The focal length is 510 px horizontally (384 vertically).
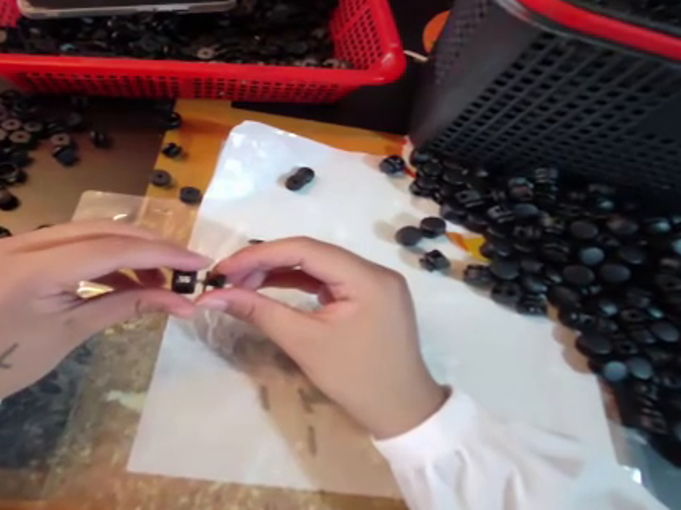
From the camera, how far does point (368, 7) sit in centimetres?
37.4

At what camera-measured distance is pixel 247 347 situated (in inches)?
12.10

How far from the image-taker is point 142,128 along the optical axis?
351 millimetres

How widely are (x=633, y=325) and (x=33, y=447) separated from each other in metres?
0.360

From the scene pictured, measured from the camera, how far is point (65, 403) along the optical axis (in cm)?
27.6

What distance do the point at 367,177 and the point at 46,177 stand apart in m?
0.229

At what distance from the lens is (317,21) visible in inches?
16.45

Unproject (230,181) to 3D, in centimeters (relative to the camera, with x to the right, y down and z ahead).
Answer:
(-7.5, -6.6, 33.6)

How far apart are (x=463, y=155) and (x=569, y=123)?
8.2cm

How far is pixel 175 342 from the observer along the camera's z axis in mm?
300

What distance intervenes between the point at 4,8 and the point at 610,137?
0.429m

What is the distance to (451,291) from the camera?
0.355 m

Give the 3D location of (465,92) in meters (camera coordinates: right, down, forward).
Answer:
(0.079, -0.137, 0.318)

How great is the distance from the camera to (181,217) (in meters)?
0.329

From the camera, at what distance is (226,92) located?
0.354 metres

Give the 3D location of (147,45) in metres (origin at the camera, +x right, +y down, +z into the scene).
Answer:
(-0.140, -0.202, 0.330)
